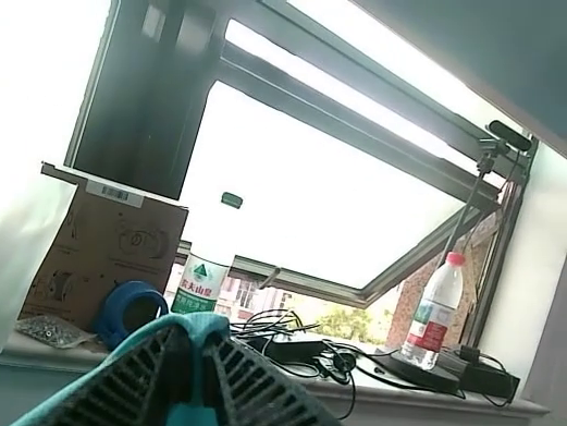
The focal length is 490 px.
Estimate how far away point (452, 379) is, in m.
0.89
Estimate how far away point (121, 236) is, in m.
0.65
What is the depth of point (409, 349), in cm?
89.5
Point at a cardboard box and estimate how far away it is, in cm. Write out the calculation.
Pixel: (118, 236)
Opposite edges: (86, 329), (116, 183)
Span in the image = sqrt((116 - 86)**2 + (329 - 183)**2) = 149 px
Physical span ~ 19.8 cm
Distance = focal length * physical span / span in the image = 490 * 19.8 / 149 = 65.1 cm
